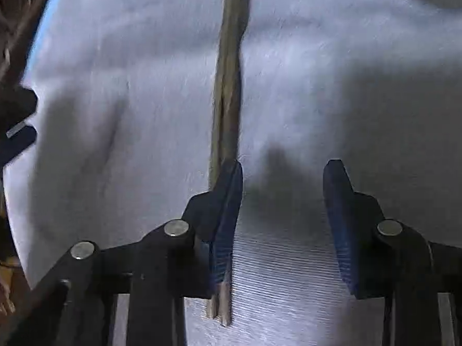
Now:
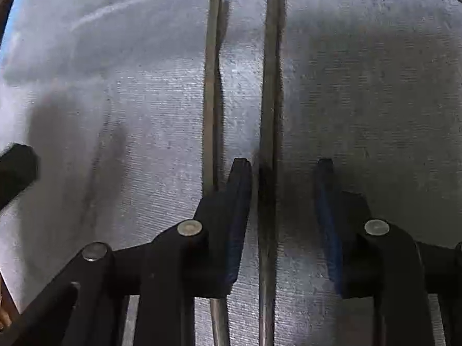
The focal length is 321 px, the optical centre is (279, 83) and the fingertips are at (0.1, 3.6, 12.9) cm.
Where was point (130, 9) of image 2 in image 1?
[147, 18]
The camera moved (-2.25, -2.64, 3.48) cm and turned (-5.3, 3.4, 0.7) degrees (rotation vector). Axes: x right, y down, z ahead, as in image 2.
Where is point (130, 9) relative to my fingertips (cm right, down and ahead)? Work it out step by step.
In image 1: (147, 18)
Lens distortion: large, but it mostly cancels out here
With the camera's turn undone = (147, 18) rotated by (5.3, -3.4, -0.7) degrees = (120, -14)
Disparity in y = -14 - 9 = -23 px
Pixels from centre = -14 - 83 = -97 px
Depth = (focal length * move down - pixels from centre * move ahead) / disparity = (321 * (-2.64) - (-97) * 3.48) / (-23) = (-847.44 - (-337.56)) / (-23) = -509.88 / (-23) = 22.2 cm
Right of the camera ~ -11.5 cm
Down from the camera ~ -5.7 cm
From the fingertips = (right, down, depth) - fingertips = (-11.5, -5.7, 22.2) - (0.1, 3.6, 12.9) = (-11.6, -9.3, 9.3) cm
Would the fingertips close on that exact spot? no
